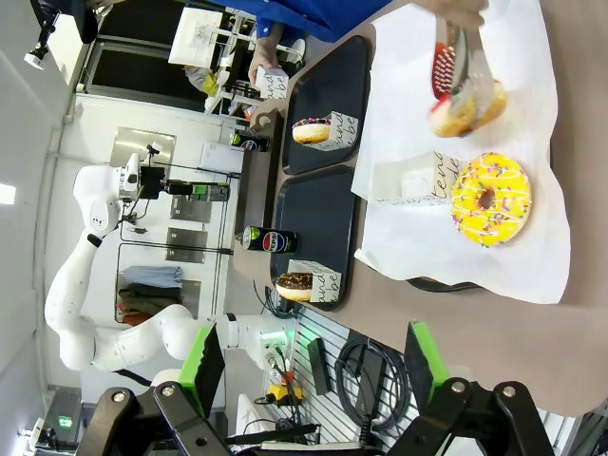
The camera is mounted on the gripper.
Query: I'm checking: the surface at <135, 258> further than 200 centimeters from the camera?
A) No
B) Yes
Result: B
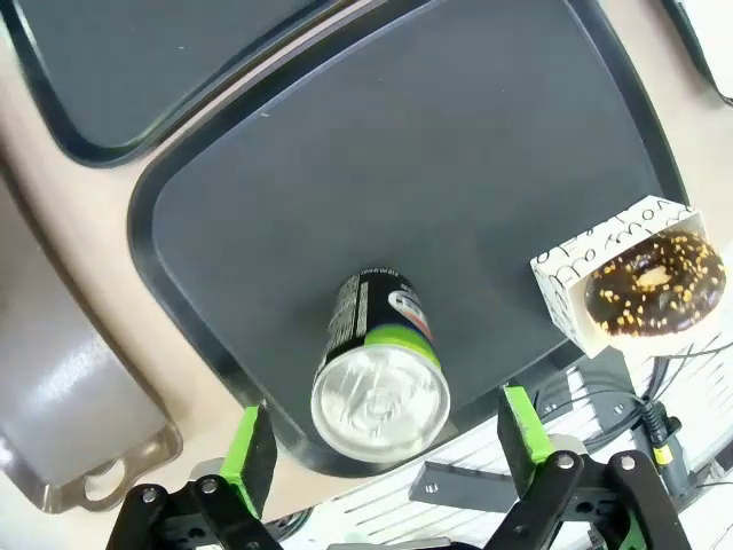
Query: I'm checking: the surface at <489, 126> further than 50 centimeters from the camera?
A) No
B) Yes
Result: A
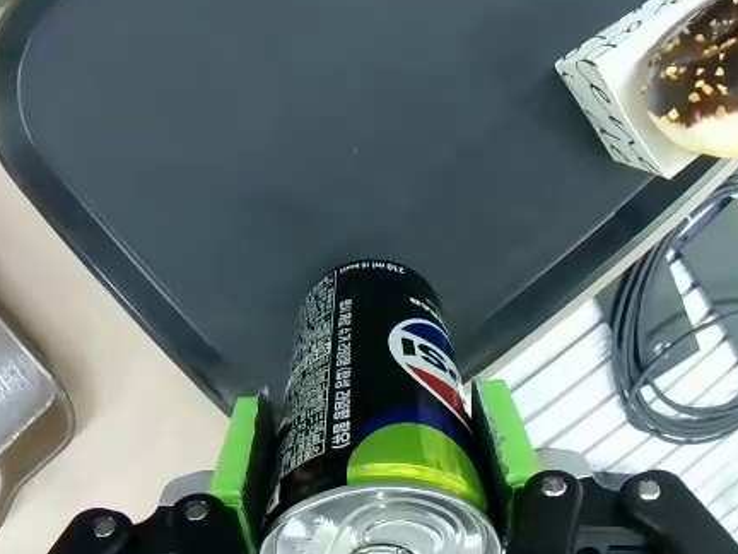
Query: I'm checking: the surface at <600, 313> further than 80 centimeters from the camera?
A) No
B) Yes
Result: A
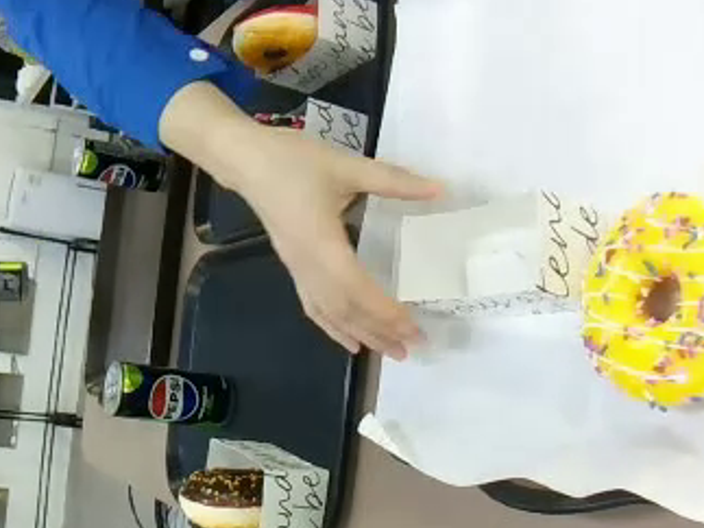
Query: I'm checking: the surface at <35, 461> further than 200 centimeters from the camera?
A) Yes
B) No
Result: A
